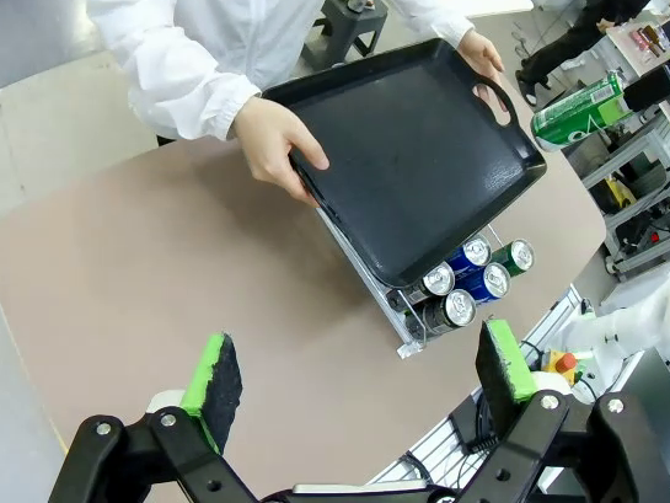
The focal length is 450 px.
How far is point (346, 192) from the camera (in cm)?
52.8
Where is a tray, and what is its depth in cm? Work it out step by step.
Location: (423, 159)
Edge pixels: (352, 61), (472, 235)
Span in the image = √((472 − 352)² + (235 − 61)²) = 211 px
Real span ≈ 28.6 cm
Distance from the camera = focal length × real span / span in the image = 450 × 28.6 / 211 = 61.0 cm
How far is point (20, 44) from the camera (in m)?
1.574
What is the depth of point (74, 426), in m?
0.466
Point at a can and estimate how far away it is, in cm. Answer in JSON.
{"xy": [578, 108], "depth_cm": 43.7}
